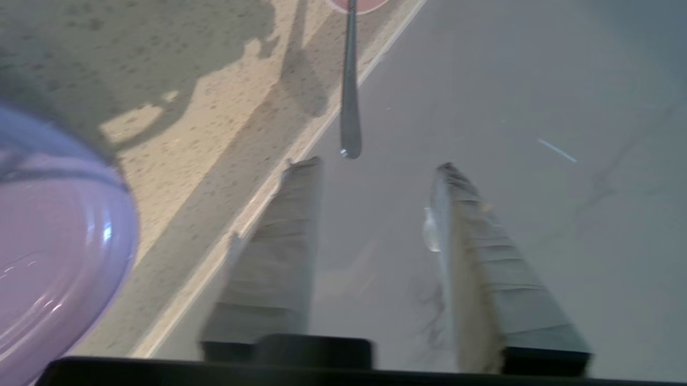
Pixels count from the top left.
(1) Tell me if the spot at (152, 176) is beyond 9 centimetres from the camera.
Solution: yes
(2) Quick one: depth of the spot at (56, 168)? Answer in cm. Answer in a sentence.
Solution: In camera coordinates, the spot at (56, 168) has a depth of 13.9 centimetres.
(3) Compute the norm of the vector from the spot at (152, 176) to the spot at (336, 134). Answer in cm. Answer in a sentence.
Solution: In the real scene, the spot at (152, 176) and the spot at (336, 134) are separated by 12.4 centimetres, point to point.
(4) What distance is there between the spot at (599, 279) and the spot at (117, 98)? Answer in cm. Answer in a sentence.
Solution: The estimated distance from the spot at (117, 98) to the spot at (599, 279) is 27.9 centimetres.
